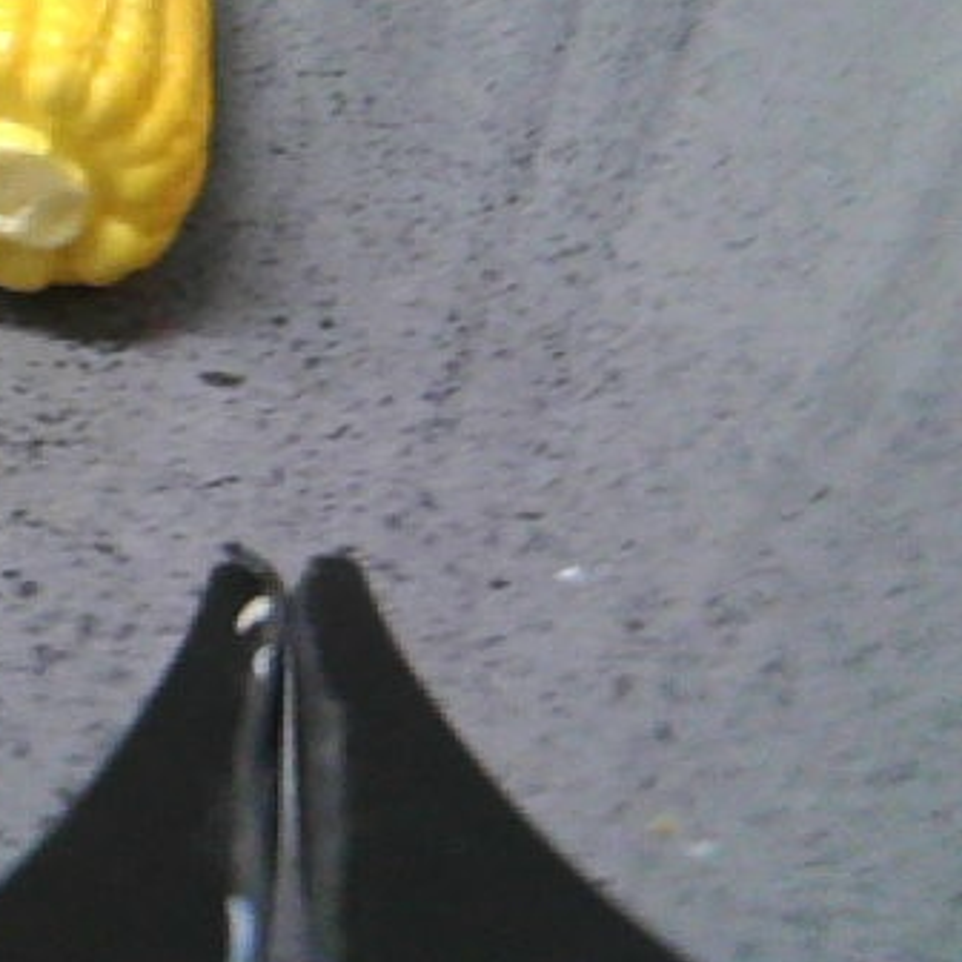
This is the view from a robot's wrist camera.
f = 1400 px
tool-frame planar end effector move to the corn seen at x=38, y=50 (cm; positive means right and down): (-3.2, -3.4)
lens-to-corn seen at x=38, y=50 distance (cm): 18.2
